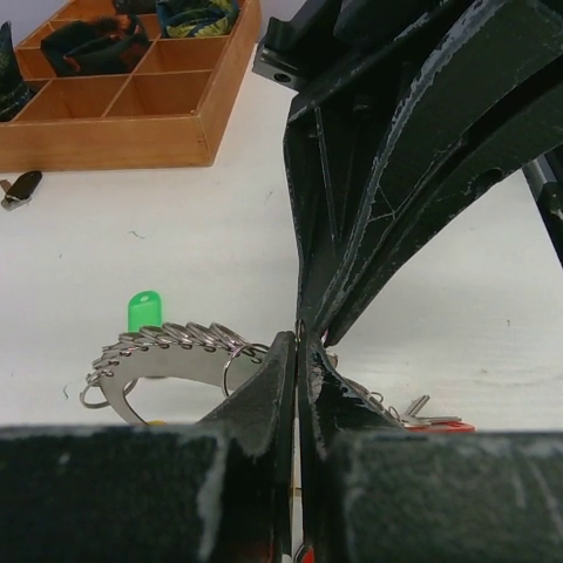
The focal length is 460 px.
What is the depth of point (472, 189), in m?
0.127
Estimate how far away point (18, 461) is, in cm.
3.3
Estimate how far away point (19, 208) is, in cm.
39.1
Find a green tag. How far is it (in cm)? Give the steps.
Position in the image: (146, 305)
Endpoints: (128, 311), (161, 311)
Span in the image = 161 - 128 = 33 px
Real span ~ 2.2 cm
Distance = focal length * real span / span in the image = 460 * 2.2 / 33 = 30.7 cm
